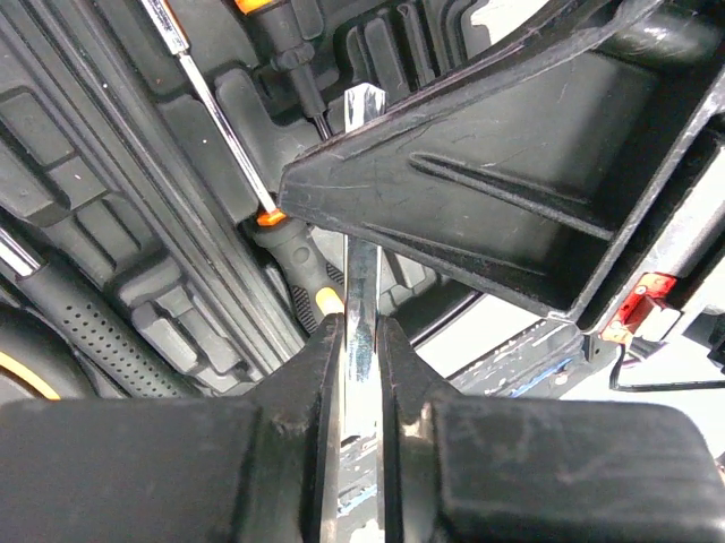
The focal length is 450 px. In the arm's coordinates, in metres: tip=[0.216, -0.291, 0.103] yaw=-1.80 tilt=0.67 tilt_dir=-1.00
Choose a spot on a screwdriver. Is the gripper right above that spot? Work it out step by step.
Screwdriver: at (298, 61)
Where the gripper would land: (356, 323)
Gap right in the image ~ 0.005 m, after correcting for the viewing angle (in raw pixels, the point is left of the landing spot)
Gap up in the image ~ 0.081 m
Image right, in the arm's axes = (cos(yaw), sin(yaw)) = (cos(-1.80), sin(-1.80)) = (-0.227, -0.974)
Image up, in the arm's axes = (-sin(yaw), cos(yaw)) = (0.974, -0.227)
Move = gap right * image right + gap up * image up = 0.005 * (-0.227, -0.974) + 0.081 * (0.974, -0.227) = (0.078, -0.023) m
Goal = tip + move = (0.216, -0.291) + (0.078, -0.023) = (0.294, -0.314) m
Distance to move = sqrt(0.078**2 + (-0.023)**2) = 0.081 m
Lined up (within 0.02 m)? 0.081 >= 0.02, so no
